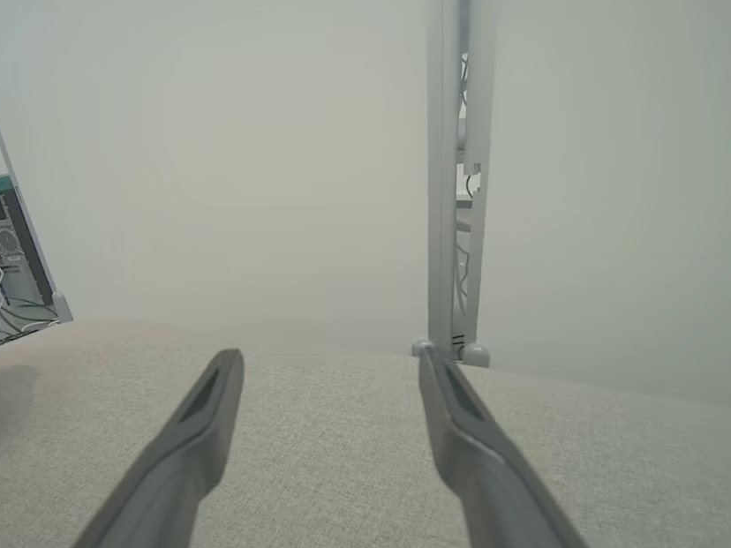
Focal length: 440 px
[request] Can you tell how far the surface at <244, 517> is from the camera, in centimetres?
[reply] 21.0
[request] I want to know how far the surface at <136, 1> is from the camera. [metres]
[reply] 0.681
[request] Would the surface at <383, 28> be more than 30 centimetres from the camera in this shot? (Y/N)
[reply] Y.
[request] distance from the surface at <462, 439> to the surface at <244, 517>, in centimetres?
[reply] 18.3
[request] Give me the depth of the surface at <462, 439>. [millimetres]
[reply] 77
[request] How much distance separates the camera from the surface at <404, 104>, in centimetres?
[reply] 58.8
